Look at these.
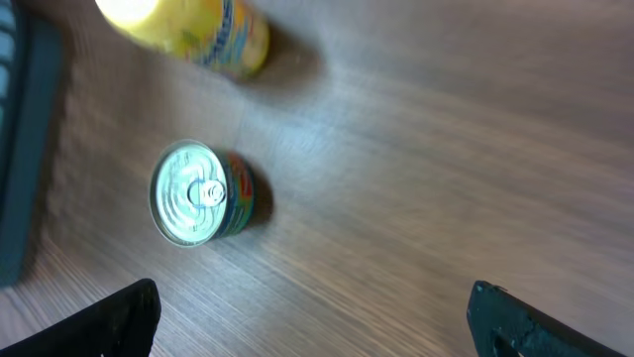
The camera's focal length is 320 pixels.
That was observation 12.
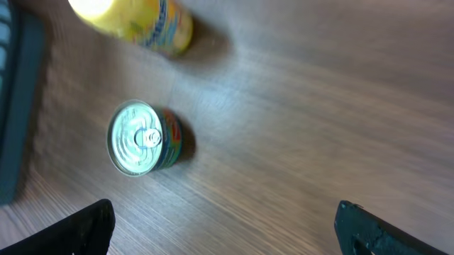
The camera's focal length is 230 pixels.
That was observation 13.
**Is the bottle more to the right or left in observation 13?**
left

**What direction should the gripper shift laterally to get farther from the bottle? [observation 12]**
right

